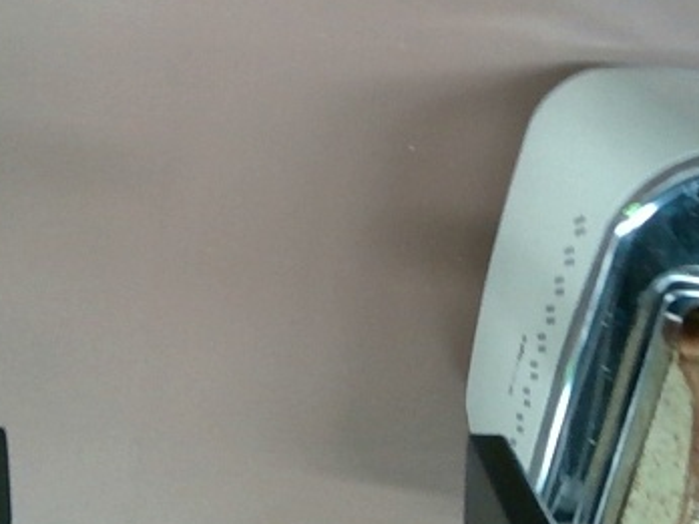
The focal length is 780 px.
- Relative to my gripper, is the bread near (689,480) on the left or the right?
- right
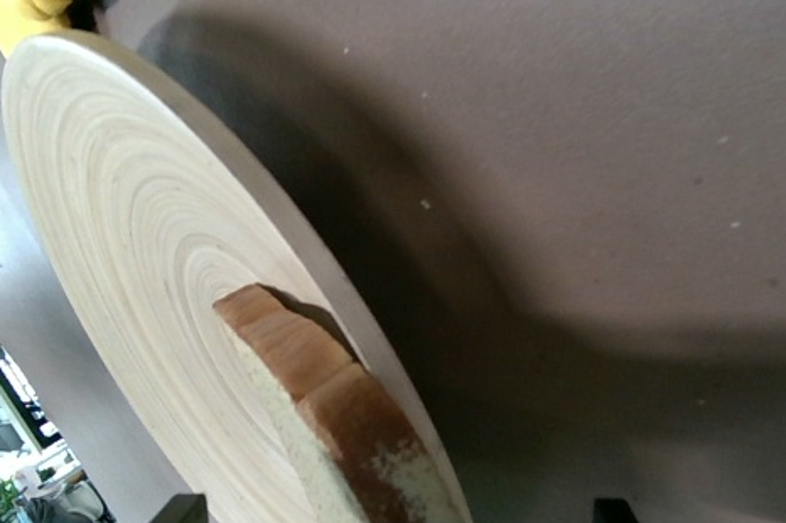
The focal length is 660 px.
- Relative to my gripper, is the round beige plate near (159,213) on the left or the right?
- left
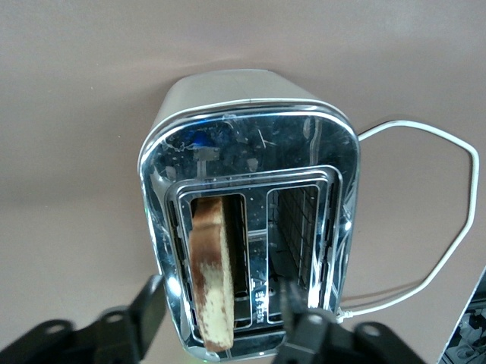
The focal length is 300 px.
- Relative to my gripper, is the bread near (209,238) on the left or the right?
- left
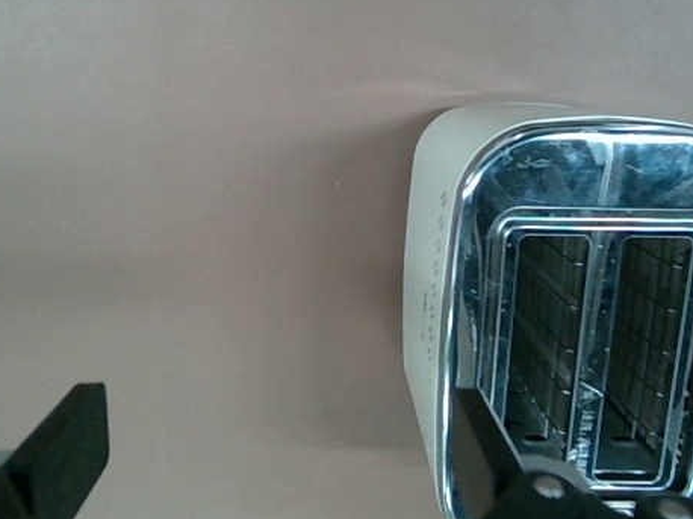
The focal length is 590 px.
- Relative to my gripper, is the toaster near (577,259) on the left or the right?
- right
